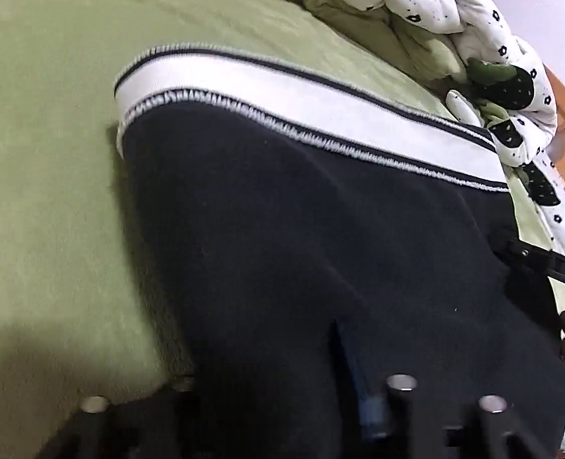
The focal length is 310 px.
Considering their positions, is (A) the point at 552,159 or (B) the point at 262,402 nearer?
(B) the point at 262,402

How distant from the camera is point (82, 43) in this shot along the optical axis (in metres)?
0.181

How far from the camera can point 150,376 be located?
0.340ft

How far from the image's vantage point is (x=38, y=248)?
104 millimetres

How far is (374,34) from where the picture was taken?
514 millimetres

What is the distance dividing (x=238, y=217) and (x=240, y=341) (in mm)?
46

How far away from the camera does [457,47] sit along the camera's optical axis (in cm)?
51.6

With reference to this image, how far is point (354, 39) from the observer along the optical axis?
1.700 ft

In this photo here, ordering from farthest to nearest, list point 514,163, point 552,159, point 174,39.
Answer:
point 552,159
point 514,163
point 174,39

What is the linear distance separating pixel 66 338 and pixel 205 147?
9.6cm

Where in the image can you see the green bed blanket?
[10,172]

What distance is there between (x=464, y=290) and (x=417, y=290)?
52mm

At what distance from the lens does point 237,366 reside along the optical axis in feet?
0.302

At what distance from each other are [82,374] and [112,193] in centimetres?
8.6

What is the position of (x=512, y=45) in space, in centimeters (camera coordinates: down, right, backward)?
(-41.8, 49.9, -44.9)

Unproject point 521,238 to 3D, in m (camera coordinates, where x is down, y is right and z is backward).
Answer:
(0.009, 0.411, -0.419)

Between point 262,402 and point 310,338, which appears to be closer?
point 262,402

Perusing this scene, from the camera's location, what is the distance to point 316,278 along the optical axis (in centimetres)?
12.1
